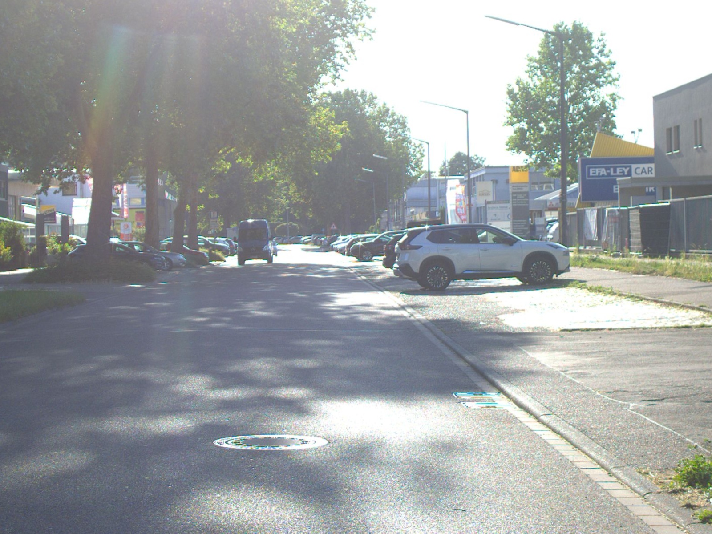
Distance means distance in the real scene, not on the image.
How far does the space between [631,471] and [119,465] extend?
345cm

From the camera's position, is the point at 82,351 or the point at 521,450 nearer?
the point at 521,450

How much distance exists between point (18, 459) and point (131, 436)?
131 cm

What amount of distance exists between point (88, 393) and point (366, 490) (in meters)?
6.76

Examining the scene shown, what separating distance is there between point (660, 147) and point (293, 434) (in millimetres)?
70341

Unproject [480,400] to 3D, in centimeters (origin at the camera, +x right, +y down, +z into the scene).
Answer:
(121, 129, 1490)

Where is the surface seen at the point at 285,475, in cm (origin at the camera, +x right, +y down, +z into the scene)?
(-47, 138, 1012)

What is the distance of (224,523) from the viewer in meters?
8.35

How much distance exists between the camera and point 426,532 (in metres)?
8.07

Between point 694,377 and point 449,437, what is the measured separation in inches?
189

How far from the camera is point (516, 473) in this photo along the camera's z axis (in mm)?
10145

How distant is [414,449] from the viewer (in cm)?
1123

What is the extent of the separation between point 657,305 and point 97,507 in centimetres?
1978

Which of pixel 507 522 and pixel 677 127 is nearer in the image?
pixel 507 522

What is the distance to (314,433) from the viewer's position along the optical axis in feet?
39.7

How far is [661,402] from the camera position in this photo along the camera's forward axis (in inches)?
544

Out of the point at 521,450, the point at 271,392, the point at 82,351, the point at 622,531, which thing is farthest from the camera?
the point at 82,351

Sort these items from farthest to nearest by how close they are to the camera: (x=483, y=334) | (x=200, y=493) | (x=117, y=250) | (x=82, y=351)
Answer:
1. (x=117, y=250)
2. (x=483, y=334)
3. (x=82, y=351)
4. (x=200, y=493)

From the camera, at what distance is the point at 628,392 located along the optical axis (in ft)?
48.4

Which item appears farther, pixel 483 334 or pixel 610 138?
pixel 610 138

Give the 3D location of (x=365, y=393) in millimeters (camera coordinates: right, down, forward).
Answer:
(98, 1271, 15430)

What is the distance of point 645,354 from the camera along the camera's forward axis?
18310 millimetres

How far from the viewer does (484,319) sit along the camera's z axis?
26176 mm
